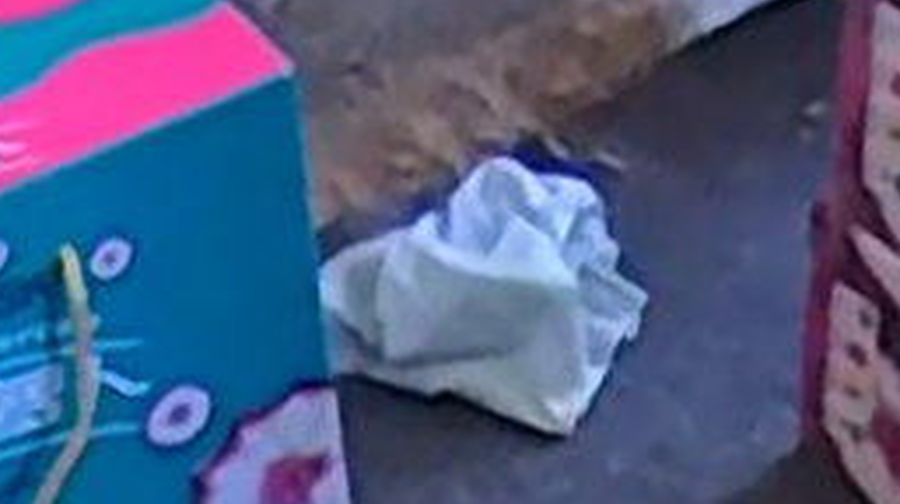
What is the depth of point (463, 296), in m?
1.080
